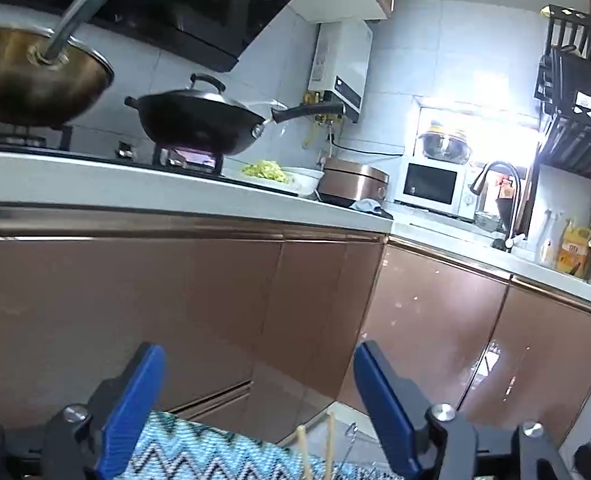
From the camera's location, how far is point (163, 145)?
2.289ft

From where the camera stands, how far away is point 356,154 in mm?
1734

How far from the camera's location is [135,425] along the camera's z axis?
7.9 centimetres

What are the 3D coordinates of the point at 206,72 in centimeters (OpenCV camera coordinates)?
(-29.0, -57.5, 100.7)

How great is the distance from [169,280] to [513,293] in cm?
96.4

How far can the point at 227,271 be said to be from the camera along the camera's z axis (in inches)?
20.04

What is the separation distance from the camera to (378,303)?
1121mm

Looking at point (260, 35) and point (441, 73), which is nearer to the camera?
point (260, 35)

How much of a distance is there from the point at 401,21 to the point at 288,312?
1.808m

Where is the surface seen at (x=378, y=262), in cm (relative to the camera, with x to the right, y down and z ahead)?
(28.6, 7.5, 111.7)

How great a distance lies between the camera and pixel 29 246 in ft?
0.822

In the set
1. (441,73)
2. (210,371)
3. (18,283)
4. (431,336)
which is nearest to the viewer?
(18,283)

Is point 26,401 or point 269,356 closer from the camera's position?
point 26,401

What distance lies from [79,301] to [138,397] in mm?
296

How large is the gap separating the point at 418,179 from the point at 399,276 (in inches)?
27.14

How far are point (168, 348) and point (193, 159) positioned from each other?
47.1cm

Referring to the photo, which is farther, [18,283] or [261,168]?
[261,168]

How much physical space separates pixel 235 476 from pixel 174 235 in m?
0.323

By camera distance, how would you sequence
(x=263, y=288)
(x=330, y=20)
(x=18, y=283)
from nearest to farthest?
(x=18, y=283)
(x=263, y=288)
(x=330, y=20)

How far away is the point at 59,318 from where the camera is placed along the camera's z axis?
29.2 centimetres

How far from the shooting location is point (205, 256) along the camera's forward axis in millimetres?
461

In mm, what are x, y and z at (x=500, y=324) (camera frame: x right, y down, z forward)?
(652, 254, 887)

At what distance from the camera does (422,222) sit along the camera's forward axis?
155.5 cm
